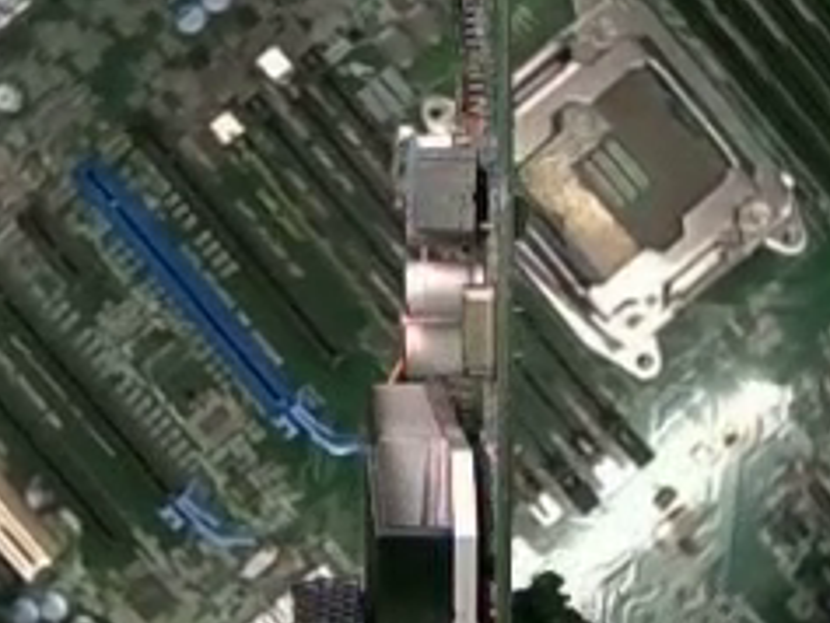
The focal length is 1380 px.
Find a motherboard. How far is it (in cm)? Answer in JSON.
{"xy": [71, 337], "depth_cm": 39.8}
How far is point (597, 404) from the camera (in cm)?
39.6
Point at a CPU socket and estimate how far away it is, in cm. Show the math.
Pixel: (646, 204)
Edges: (526, 67), (708, 285)
Apparent size = √((708 - 526)² + (285 - 67)²) = 284 px
Real size ≈ 8.2 cm
Distance from the camera = focal length · real size / apparent size = 1380 · 8.2 / 284 = 39.8 cm
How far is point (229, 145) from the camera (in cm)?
39.5
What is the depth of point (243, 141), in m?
0.393
